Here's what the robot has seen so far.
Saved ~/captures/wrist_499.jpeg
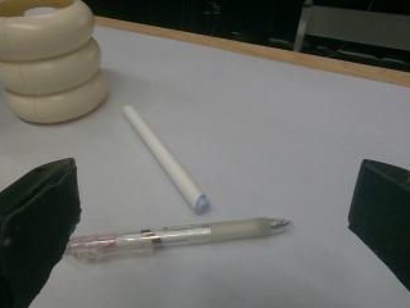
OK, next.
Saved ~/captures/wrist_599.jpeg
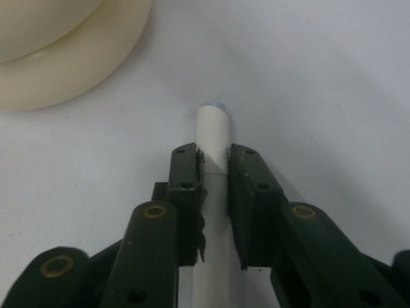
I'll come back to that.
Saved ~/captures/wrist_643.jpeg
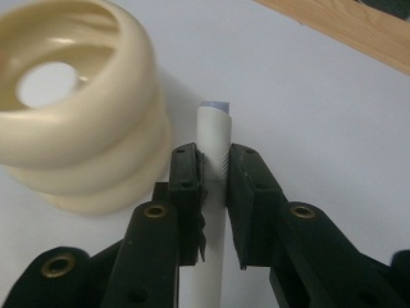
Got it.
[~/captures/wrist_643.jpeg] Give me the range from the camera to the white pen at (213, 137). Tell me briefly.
About 3.3 in from the camera.
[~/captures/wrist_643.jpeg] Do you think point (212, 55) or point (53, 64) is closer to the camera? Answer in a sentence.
Point (53, 64) is in front.
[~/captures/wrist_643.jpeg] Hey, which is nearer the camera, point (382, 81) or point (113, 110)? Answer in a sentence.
That would be point (113, 110).
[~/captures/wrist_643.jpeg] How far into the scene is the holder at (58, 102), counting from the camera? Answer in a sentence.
The camera is 4.2 in from the holder at (58, 102).
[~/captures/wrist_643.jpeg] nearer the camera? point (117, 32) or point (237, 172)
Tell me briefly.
Should be point (237, 172).
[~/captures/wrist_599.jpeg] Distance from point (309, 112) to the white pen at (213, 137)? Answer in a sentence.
My estimate is 2.0 in.
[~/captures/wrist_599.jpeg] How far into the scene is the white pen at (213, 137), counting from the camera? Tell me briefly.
Close to 3.7 in.
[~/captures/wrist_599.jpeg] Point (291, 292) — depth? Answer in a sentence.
Its depth is about 2.7 in.
